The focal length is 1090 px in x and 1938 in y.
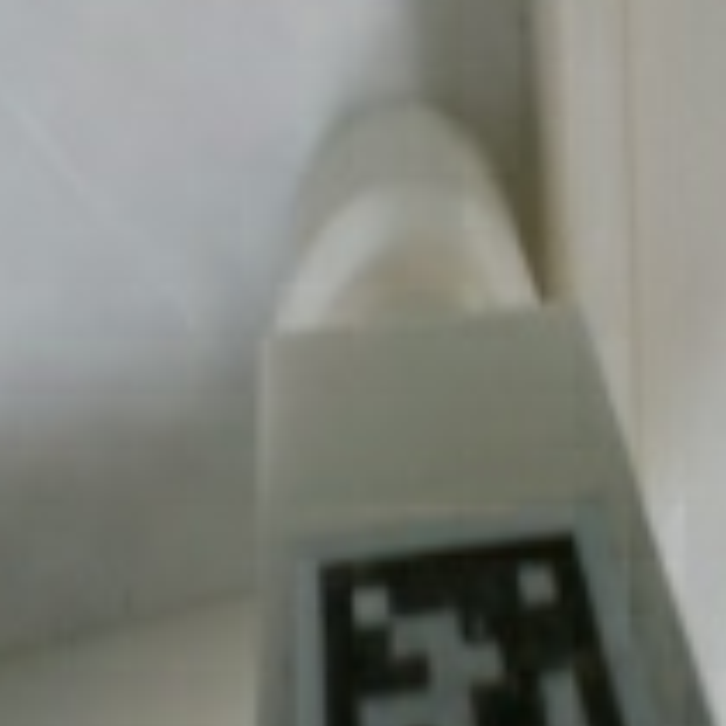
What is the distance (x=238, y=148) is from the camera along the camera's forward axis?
0.142 meters

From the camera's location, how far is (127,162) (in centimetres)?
14.2

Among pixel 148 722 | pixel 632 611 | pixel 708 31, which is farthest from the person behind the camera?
pixel 148 722

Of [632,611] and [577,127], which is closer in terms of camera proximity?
[632,611]

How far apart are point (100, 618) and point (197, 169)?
3.9 cm

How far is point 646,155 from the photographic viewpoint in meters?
0.117

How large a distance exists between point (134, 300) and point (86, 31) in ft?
0.066

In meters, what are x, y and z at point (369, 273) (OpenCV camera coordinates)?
(0.001, -0.006, 0.120)

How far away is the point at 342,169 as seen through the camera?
132mm

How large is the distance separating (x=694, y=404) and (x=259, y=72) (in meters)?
0.059

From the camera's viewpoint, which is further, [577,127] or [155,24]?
[155,24]

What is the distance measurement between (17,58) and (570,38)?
0.229 feet

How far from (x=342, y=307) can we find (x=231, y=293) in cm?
3.0

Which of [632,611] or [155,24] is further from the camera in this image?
[155,24]

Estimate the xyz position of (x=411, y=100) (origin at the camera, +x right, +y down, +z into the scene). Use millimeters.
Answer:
(6, -19, 141)

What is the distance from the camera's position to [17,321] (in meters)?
0.146

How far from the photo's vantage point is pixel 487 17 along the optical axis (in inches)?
5.49

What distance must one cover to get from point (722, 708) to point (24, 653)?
0.307 feet

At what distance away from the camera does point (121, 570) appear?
0.498ft

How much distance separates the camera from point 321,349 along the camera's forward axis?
9.5 cm

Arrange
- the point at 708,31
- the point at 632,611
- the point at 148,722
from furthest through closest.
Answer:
the point at 148,722 > the point at 708,31 > the point at 632,611

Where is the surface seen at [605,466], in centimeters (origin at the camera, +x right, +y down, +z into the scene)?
(1.9, 0.5, 8.5)

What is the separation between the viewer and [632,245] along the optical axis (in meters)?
0.119
